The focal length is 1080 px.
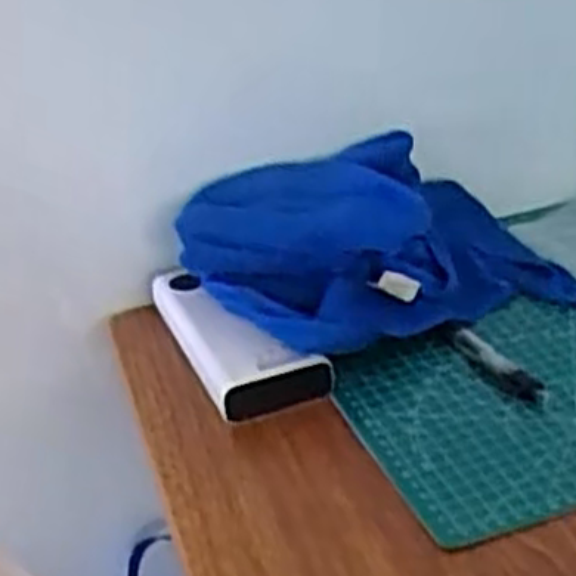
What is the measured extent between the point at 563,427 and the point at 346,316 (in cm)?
14.3

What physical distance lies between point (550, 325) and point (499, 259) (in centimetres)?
7.1

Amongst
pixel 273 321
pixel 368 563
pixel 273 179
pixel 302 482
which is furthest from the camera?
pixel 273 179

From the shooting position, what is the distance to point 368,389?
0.619 m

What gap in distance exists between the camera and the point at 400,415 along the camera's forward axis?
59.4 cm

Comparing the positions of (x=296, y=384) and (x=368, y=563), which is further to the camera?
(x=296, y=384)

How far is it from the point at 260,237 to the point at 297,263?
30 mm

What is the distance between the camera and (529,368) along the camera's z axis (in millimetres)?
619

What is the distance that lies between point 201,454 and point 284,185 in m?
0.189

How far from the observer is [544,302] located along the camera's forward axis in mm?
678

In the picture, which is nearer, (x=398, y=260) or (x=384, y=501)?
(x=384, y=501)

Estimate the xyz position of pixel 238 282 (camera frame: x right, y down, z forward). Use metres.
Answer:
(-0.029, -0.002, 0.661)

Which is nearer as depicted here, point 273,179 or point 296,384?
point 296,384

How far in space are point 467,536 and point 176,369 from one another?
0.754ft

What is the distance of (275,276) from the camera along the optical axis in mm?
661

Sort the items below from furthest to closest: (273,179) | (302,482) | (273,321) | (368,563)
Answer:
(273,179)
(273,321)
(302,482)
(368,563)

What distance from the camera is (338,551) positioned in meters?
0.512

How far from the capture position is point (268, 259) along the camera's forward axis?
66.6 cm

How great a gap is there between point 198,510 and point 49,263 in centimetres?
48.9

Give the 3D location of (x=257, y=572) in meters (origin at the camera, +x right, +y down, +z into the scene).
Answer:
(-0.014, 0.132, 0.495)

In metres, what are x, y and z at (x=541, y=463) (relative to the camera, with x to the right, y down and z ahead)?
(0.132, 0.091, 0.546)

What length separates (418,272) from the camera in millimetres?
665

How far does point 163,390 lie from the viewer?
0.644m
